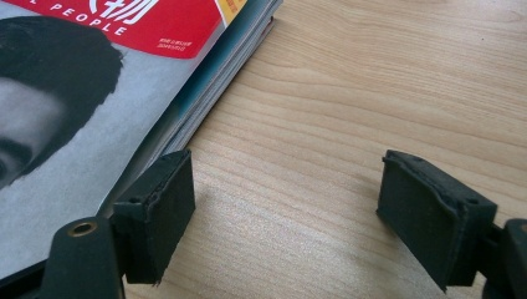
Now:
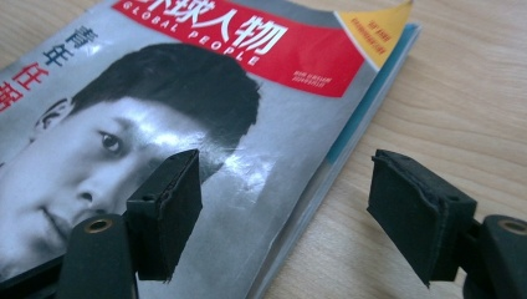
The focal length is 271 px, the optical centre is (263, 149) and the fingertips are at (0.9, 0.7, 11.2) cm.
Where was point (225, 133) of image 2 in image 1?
[80, 105]
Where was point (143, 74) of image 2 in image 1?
out of view
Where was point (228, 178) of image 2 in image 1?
[78, 151]
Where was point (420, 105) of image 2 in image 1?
[287, 64]
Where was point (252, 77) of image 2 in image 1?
[117, 47]
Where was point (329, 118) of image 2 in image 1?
[181, 78]
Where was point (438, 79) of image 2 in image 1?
[305, 40]
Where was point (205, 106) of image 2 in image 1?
[62, 79]
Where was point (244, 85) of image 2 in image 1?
[107, 55]
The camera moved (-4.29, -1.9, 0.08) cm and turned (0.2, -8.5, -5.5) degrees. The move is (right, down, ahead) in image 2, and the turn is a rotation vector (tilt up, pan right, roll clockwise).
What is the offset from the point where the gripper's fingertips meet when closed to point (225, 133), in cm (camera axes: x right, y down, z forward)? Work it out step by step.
Same point in image 1: (80, 105)
Lens distortion: small
Corrected for the turn = (80, 105) rotated by (-0.2, 8.5, 5.5) degrees = (138, 95)
Shift in x = 138 - 225 = -87 px
Pixels from centre = 138 - 263 = -125 px
Depth = (focal length · move right - pixels from centre · move ahead) / shift = (271 · (-4.29) - (-125) · 0.08) / (-87) = (-1162.59 - (-10)) / (-87) = -1152.59 / (-87) = 13.2 cm
Right of the camera = (x - centre x) · depth / focal length = (225 - 263) · 13.2 / 271 = -1.9 cm
Down from the camera = (y - centre y) · depth / focal length = (133 - 149) · 13.2 / 271 = -0.8 cm
Offset = (right, down, depth) - fingertips = (-1.9, -0.8, 13.2) - (0.9, 0.7, 11.2) = (-2.8, -1.5, 2.0) cm
Between the fingers? no
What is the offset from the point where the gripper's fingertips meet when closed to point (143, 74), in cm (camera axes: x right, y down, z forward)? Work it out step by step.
Same point in image 1: out of view, so can't triangulate
Depth by eye ≈ 15.7 cm
Right of the camera = (x - centre x) · depth / focal length = (143 - 263) · 15.7 / 271 = -7.0 cm
Down from the camera = (y - centre y) · depth / focal length = (74 - 149) · 15.7 / 271 = -4.3 cm
Offset = (right, down, depth) - fingertips = (-7.0, -4.3, 15.7) - (0.9, 0.7, 11.2) = (-7.9, -5.0, 4.5) cm
Between the fingers? no
